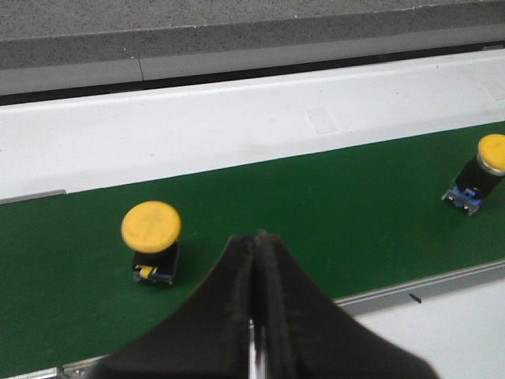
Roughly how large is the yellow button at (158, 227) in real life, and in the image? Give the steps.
Actual size ≈ 4.0 cm
Edge pixels: (121, 227), (181, 227)
Size in the image = 181 - 121 = 60 px
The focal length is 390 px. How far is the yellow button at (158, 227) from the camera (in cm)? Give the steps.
Depth = focal length * actual size / size in the image = 390 * 4.0 / 60 = 26.0 cm
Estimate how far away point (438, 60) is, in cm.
60.9
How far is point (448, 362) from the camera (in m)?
0.350
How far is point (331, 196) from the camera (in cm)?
36.9
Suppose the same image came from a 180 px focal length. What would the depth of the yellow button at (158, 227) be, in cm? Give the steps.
Depth = focal length * actual size / size in the image = 180 * 4.0 / 60 = 12.0 cm
